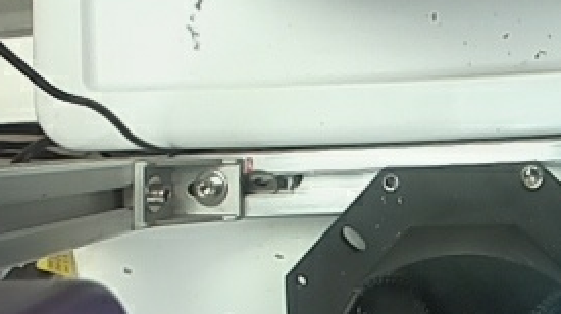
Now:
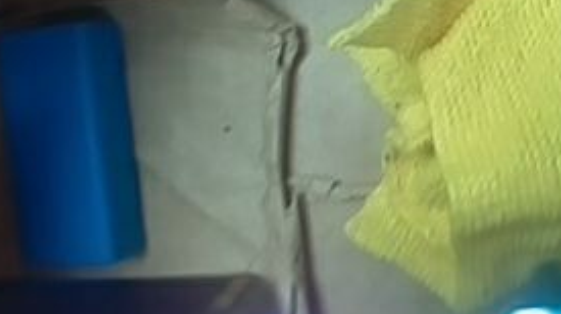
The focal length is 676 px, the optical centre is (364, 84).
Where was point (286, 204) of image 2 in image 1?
out of view
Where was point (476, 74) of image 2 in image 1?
out of view
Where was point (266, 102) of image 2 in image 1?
out of view
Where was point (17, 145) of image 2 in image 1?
out of view
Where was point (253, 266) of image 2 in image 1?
out of view
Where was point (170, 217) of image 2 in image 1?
out of view
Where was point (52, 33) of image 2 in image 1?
out of view
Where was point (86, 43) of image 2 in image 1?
out of view
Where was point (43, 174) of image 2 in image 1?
out of view
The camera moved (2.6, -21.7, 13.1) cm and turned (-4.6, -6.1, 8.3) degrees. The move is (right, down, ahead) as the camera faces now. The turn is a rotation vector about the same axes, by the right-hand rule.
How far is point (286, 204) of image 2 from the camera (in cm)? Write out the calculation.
Match in image 1: out of view, so can't triangulate
Depth by eye ≈ 16.7 cm
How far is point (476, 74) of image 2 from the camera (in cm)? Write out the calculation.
Match in image 1: out of view, so can't triangulate
Depth by eye ≈ 12.6 cm
